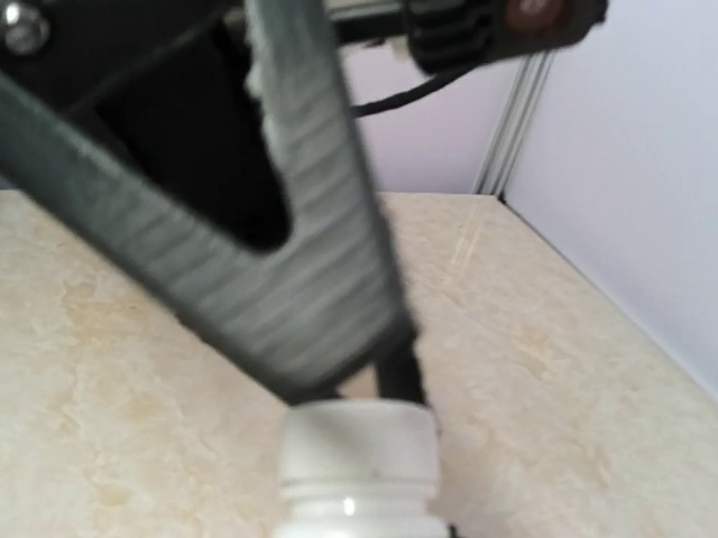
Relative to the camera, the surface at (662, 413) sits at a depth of 0.498 metres.
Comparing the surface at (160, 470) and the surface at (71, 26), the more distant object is the surface at (160, 470).
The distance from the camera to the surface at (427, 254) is 0.641 metres.
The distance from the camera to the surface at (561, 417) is 0.463 metres.
